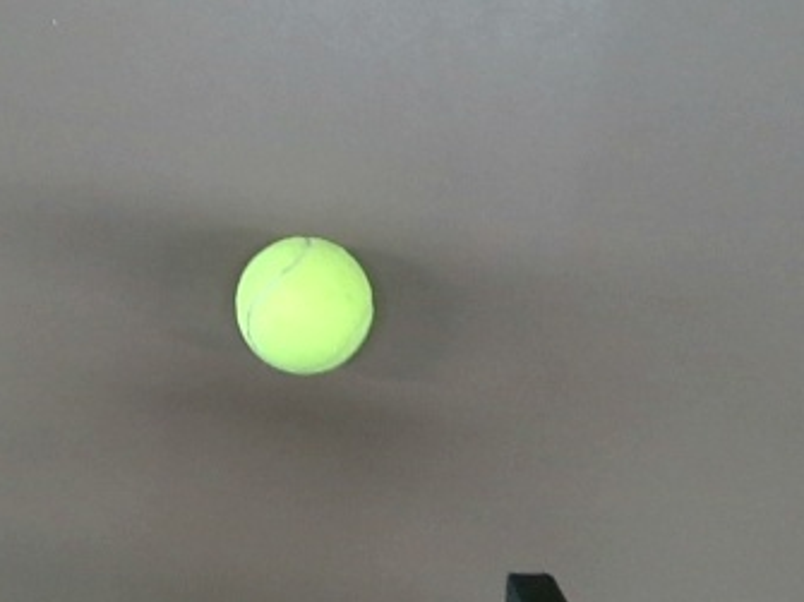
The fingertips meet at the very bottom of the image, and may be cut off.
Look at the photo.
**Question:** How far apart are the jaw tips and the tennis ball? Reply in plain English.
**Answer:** About 26.8 cm from the tennis ball.

